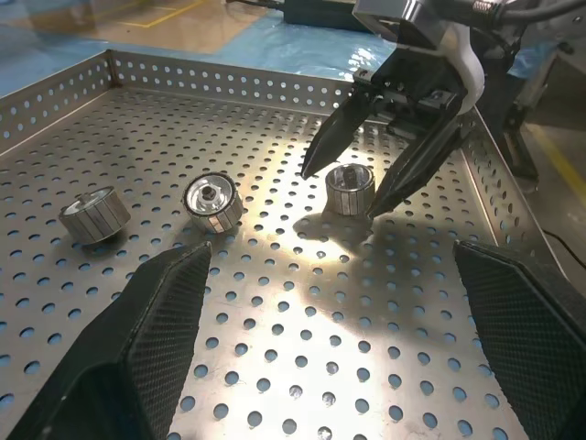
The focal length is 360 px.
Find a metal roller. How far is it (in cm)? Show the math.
Pixel: (212, 202)
Edges: (200, 176), (227, 230)
Apparent span = sqrt((227 - 200)^2 + (230 - 176)^2) = 60 px
True span ≈ 4.0 cm
Distance from the camera = focal length * true span / apparent span = 360 * 4.0 / 60 = 24.0 cm
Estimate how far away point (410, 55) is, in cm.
22.3
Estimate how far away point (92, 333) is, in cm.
6.3
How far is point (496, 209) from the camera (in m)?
0.256
